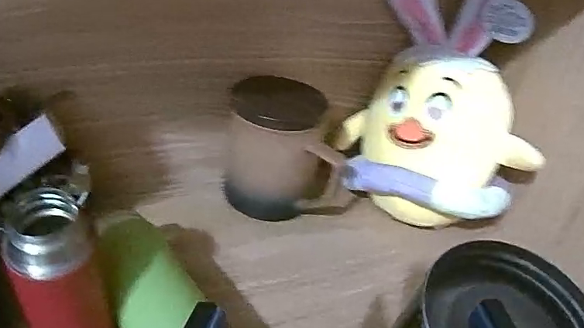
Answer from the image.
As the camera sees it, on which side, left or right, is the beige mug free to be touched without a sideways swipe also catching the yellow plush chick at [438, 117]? left
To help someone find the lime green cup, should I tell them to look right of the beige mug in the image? no
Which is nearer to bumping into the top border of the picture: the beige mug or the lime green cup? the beige mug
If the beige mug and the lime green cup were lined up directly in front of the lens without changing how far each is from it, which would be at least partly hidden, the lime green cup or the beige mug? the beige mug
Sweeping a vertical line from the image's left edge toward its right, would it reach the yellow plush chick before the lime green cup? no
